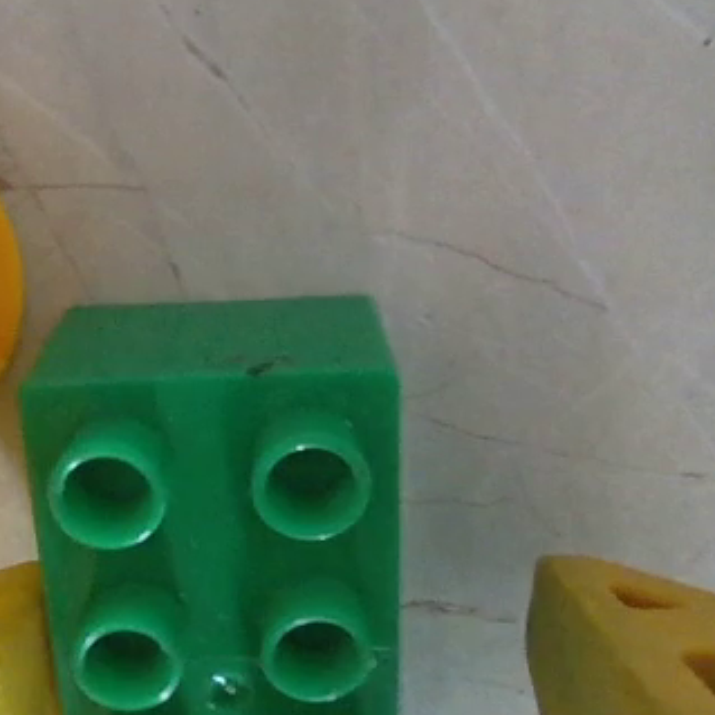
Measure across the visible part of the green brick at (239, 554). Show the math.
Real span ≈ 3.0 cm
Edge pixels: (41, 554), (397, 554)
Span in the image = 397 - 41 = 356 px
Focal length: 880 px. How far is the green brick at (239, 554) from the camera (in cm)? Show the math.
Depth = focal length · real span / span in the image = 880 · 3.0 / 356 = 7.4 cm
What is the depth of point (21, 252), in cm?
8.8
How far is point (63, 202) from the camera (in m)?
0.086
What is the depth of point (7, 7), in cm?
8.1
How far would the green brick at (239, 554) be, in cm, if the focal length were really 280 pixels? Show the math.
Depth = focal length · real span / span in the image = 280 · 3.0 / 356 = 2.4 cm
